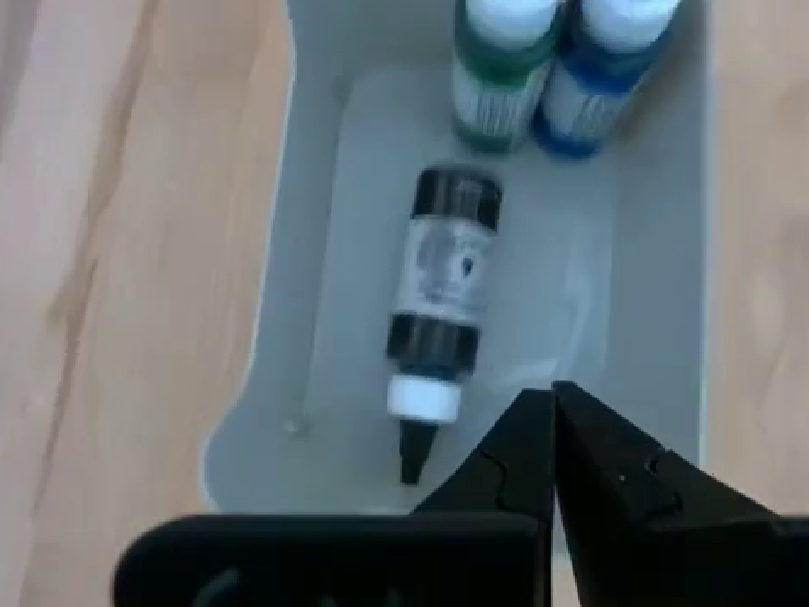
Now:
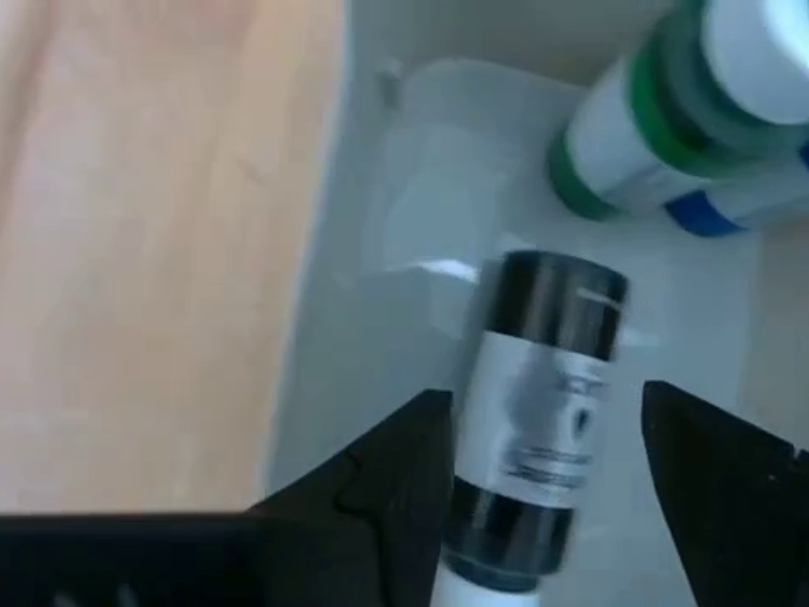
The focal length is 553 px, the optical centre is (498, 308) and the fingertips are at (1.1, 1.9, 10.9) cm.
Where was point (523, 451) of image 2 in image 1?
[428, 284]
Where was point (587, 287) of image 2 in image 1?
[466, 183]
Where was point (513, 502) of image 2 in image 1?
[427, 318]
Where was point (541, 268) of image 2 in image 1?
[440, 176]
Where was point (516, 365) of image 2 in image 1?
[423, 234]
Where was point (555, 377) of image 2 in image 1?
[447, 238]
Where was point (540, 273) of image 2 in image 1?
[439, 179]
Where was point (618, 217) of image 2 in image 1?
[504, 151]
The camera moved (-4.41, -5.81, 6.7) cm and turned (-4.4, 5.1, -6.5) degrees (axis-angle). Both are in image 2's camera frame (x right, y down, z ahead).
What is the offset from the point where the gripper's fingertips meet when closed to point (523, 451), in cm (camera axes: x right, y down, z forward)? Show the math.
Match in image 1: (428, 284)
Lens distortion: small
Corrected for the turn = (428, 284) rotated by (4.4, -5.1, 6.5) degrees = (382, 230)
Shift in y = 230 - 451 = -221 px
Pixels from centre = 230 - 308 = -78 px
Depth = (focal length * move down - pixels from centre * move ahead) / shift = (553 * (-5.81) - (-78) * 6.7) / (-221) = (-3212.93 - (-522.6)) / (-221) = -2690.33 / (-221) = 12.2 cm
Right of the camera = (x - centre x) * depth / focal length = (523 - 498) * 12.2 / 553 = 0.6 cm
Down from the camera = (y - centre y) * depth / focal length = (451 - 308) * 12.2 / 553 = 3.2 cm
From the fingertips = (right, down, depth) - fingertips = (0.6, 3.2, 12.2) - (1.1, 1.9, 10.9) = (-0.5, 1.3, 1.3) cm
Between the fingers? maybe
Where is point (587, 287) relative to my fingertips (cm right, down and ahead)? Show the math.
Match in image 1: (466, 183)
Lens distortion: small
Corrected for the turn = (466, 183) rotated by (4.4, -5.1, 6.5) degrees = (432, 131)
Shift in y = 131 - 287 = -156 px
Pixels from centre = 131 - 308 = -177 px
Depth = (focal length * move down - pixels from centre * move ahead) / shift = (553 * (-5.81) - (-177) * 6.7) / (-156) = (-3212.93 - (-1185.9)) / (-156) = -2027.03 / (-156) = 13.0 cm
Right of the camera = (x - centre x) * depth / focal length = (587 - 498) * 13.0 / 553 = 2.1 cm
Down from the camera = (y - centre y) * depth / focal length = (287 - 308) * 13.0 / 553 = -0.5 cm
From the fingertips = (right, down, depth) - fingertips = (2.1, -0.5, 13.0) - (1.1, 1.9, 10.9) = (1.0, -2.4, 2.1) cm
Between the fingers? no
